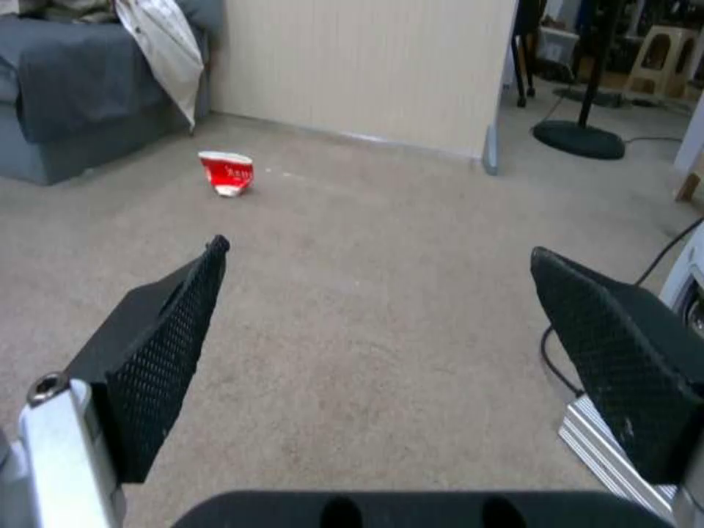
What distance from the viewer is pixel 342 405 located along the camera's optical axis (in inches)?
19.88

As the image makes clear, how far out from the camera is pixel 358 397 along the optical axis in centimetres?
51.8

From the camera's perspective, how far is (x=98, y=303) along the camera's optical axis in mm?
631

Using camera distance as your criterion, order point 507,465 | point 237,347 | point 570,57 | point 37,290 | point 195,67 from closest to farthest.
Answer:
point 507,465 → point 237,347 → point 37,290 → point 195,67 → point 570,57

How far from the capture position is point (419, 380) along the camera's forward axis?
548 millimetres

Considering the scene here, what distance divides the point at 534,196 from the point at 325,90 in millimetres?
821

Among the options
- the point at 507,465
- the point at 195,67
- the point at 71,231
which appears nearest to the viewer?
the point at 507,465

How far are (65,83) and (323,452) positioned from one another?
0.983 m

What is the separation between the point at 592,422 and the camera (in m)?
0.481

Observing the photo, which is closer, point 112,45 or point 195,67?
point 112,45

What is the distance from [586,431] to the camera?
48.2 centimetres

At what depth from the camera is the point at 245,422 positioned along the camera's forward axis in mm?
472

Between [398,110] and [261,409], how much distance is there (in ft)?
3.632

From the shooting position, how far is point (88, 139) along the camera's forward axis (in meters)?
1.008

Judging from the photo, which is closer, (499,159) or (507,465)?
(507,465)

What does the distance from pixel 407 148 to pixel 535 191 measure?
467 millimetres

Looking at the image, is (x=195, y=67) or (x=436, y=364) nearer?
(x=436, y=364)

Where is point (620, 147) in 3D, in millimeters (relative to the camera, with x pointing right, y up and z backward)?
(1181, 403, -1568)

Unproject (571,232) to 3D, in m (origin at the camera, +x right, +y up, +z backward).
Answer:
(0.599, 0.073, -0.979)

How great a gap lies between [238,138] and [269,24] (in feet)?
1.214

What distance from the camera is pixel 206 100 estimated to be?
4.933ft

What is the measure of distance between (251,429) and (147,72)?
1046 mm

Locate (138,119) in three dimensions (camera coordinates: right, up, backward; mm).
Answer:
(-690, 360, -1145)
